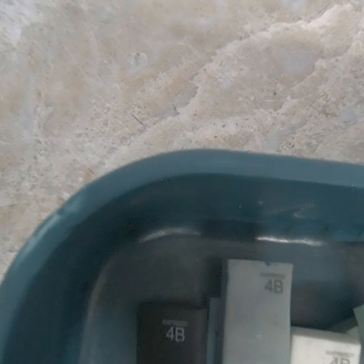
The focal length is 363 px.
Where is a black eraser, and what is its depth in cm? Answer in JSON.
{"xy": [175, 341], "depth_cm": 12.7}
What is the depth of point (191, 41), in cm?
15.5
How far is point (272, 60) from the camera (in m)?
0.159
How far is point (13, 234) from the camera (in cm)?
13.9
